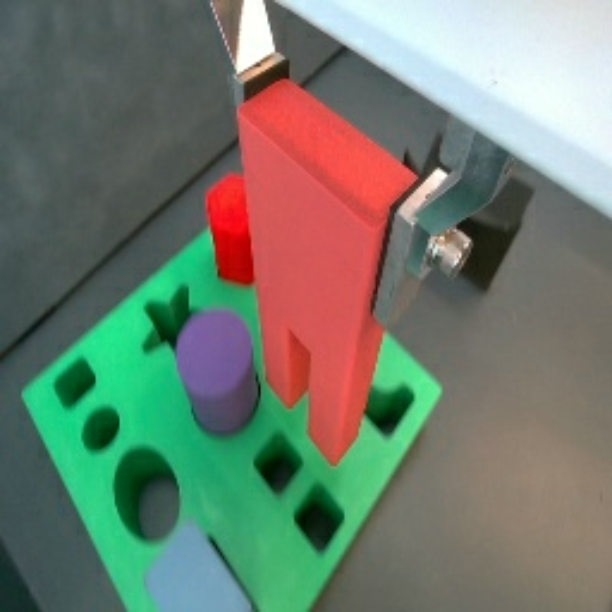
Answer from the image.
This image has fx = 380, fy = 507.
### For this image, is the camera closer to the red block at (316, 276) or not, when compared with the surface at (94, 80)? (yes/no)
Yes.

